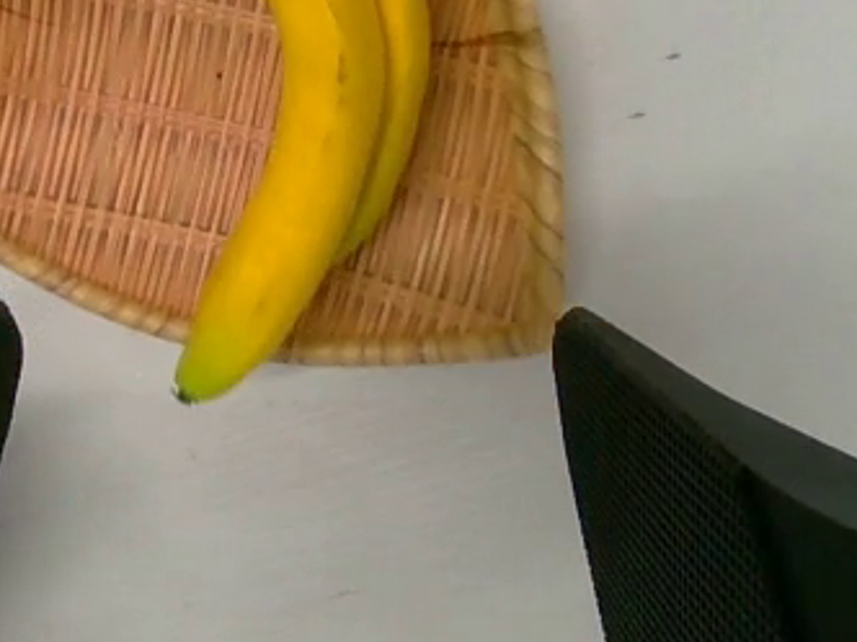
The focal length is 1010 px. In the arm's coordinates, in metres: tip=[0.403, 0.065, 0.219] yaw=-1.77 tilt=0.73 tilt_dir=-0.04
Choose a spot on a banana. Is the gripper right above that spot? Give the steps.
Banana: pixel (277, 256)
Going straight down, the gripper lands at: (380, 187)
Offset right in the image ≈ -0.026 m
Offset up in the image ≈ -0.017 m
Image right, in the arm's axes = (cos(yaw), sin(yaw)) = (cos(-1.77), sin(-1.77)) = (-0.198, -0.980)
Image up, in the arm's axes = (-sin(yaw), cos(yaw)) = (0.980, -0.198)
Move = offset right * image right + offset up * image up = -0.026 * (-0.198, -0.980) + (-0.017) * (0.980, -0.198) = (-0.012, 0.029) m
Goal = tip + move = (0.403, 0.065) + (-0.012, 0.029) = (0.391, 0.094) m
Distance to move = sqrt((-0.012)^2 + 0.029^2) = 0.031 m
Lined up (within 0.02 m)? 0.031 >= 0.02, so no
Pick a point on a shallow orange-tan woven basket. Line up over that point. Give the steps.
Shallow orange-tan woven basket: pixel (81, 119)
Going straight down, the gripper lands at: (380, 187)
Offset right in the image ≈ -0.106 m
Offset up in the image ≈ 0.015 m
Image right, in the arm's axes = (cos(yaw), sin(yaw)) = (cos(-1.77), sin(-1.77)) = (-0.198, -0.980)
Image up, in the arm's axes = (-sin(yaw), cos(yaw)) = (0.980, -0.198)
Move = offset right * image right + offset up * image up = -0.106 * (-0.198, -0.980) + 0.015 * (0.980, -0.198) = (0.036, 0.101) m
Goal = tip + move = (0.403, 0.065) + (0.036, 0.101) = (0.439, 0.166) m
Distance to move = sqrt(0.036^2 + 0.101^2) = 0.107 m
Lined up to begin with (within 0.02 m)? 0.107 >= 0.02, so no
